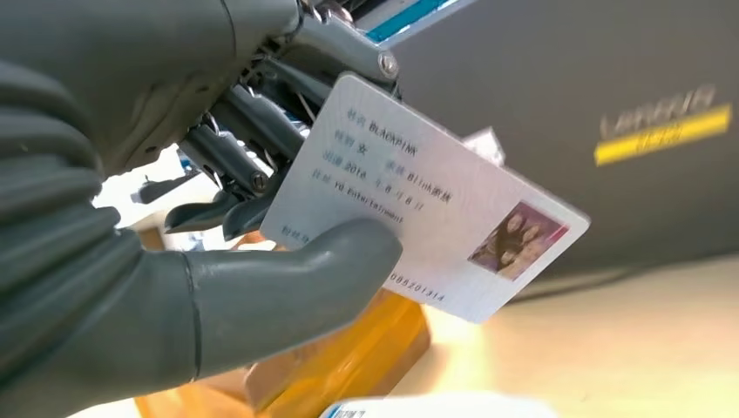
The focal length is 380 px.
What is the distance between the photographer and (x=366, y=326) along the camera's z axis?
0.261m
